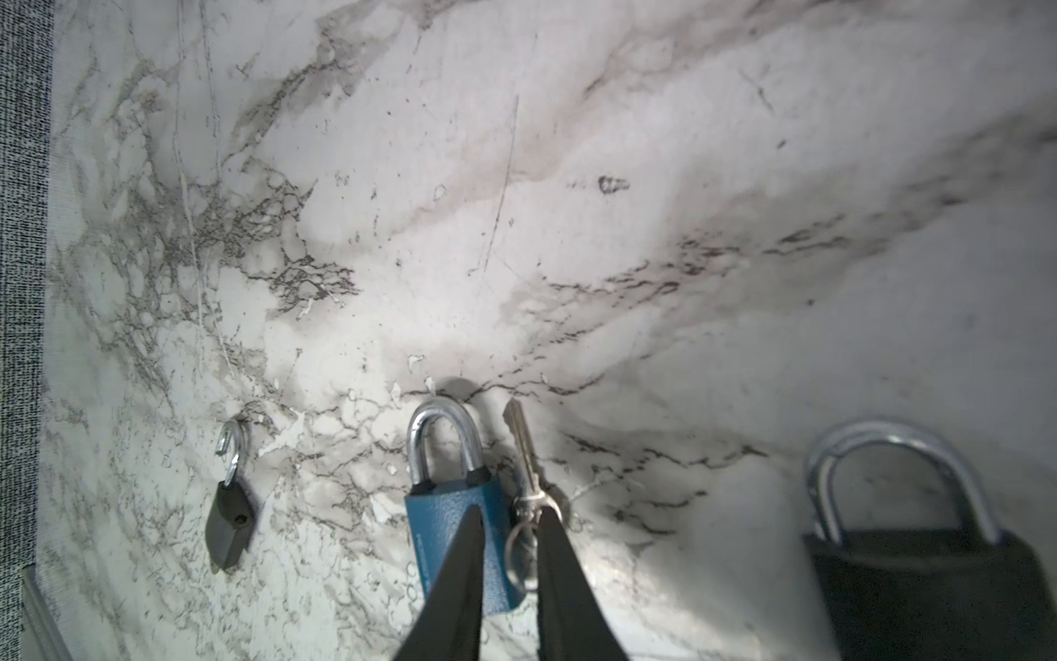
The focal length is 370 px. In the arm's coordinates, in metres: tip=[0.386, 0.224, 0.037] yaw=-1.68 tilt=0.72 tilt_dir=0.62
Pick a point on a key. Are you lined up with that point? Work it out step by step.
Key: at (522, 447)
Where the gripper would land, going straight down: (546, 493)
Offset right in the image ≈ -0.007 m
Offset up in the image ≈ 0.012 m
Image right, in the arm's axes = (cos(yaw), sin(yaw)) = (cos(-1.68), sin(-1.68)) = (-0.109, -0.994)
Image up, in the arm's axes = (-sin(yaw), cos(yaw)) = (0.994, -0.109)
Move = offset right × image right + offset up × image up = -0.007 × (-0.109, -0.994) + 0.012 × (0.994, -0.109) = (0.013, 0.006) m
New position = tip + move = (0.386, 0.224) + (0.013, 0.006) = (0.399, 0.230) m
Length of the move = √(0.013² + 0.006²) = 0.014 m
Lined up (within 0.02 m)? 0.014 < 0.02, so yes
